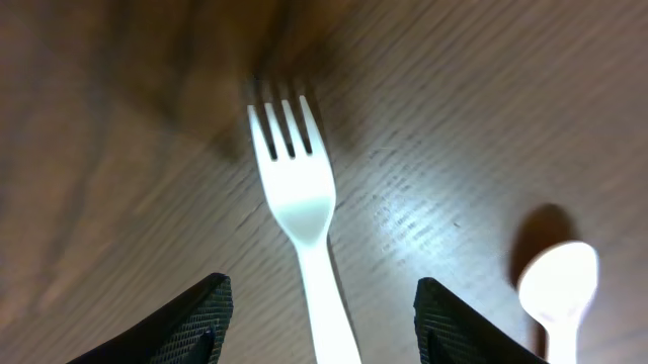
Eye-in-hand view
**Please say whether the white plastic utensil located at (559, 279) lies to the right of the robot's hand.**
yes

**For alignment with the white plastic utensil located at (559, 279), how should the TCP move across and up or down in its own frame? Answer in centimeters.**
right 10.4 centimeters and down 2.7 centimeters

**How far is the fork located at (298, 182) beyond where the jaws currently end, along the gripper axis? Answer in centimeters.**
3.5 centimeters

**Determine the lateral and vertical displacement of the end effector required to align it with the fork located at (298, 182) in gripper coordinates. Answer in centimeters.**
left 0.8 centimeters and up 2.1 centimeters

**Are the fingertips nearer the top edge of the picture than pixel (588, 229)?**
no

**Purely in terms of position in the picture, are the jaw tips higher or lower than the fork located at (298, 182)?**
lower

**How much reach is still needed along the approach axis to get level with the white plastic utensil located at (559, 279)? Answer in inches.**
1.6 inches

